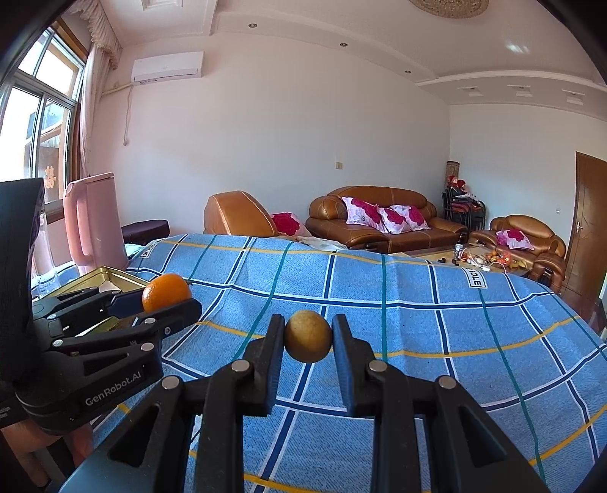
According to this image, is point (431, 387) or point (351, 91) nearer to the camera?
point (431, 387)

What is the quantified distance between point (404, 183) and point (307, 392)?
3.64m

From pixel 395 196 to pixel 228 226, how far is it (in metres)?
2.44

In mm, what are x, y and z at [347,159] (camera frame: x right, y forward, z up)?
(528, 2768, 1311)

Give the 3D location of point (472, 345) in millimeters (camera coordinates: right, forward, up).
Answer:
(200, 213, -101)

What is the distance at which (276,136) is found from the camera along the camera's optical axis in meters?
2.35

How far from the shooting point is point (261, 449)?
0.13 meters

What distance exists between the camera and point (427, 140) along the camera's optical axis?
10.477 ft

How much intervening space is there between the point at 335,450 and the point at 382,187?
10.376 feet

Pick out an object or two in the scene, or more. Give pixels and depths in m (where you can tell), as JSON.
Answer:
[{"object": "small brownish-yellow round fruit", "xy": [308, 336], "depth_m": 0.101}, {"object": "pink jug", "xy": [95, 224]}, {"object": "mandarin", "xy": [166, 291], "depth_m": 0.141}]

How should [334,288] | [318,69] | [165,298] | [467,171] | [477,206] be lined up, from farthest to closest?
[467,171] > [477,206] > [318,69] > [334,288] > [165,298]

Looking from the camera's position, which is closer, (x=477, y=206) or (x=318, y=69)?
(x=318, y=69)

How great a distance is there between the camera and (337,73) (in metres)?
2.30

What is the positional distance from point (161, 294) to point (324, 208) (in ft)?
8.09

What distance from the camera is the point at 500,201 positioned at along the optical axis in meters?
2.74

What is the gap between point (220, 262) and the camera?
0.38 metres

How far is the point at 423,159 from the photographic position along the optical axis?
128.49 inches

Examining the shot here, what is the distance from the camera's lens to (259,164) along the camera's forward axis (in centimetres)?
238.6
